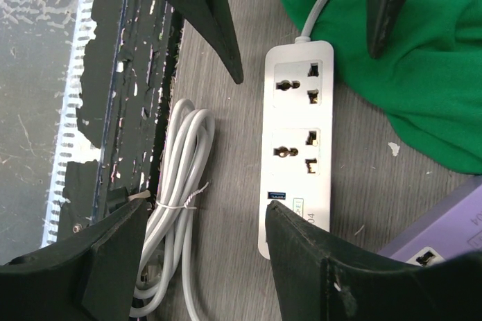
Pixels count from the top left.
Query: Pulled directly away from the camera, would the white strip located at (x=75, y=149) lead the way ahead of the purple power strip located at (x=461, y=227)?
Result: Yes.
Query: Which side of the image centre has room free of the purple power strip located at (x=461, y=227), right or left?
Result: Left.
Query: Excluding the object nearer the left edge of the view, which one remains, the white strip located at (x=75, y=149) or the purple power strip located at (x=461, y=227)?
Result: The purple power strip.
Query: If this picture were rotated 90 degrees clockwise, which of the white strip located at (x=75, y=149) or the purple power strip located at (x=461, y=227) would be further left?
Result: The purple power strip.
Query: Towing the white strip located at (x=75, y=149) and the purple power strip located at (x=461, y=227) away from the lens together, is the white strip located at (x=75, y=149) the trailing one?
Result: No.
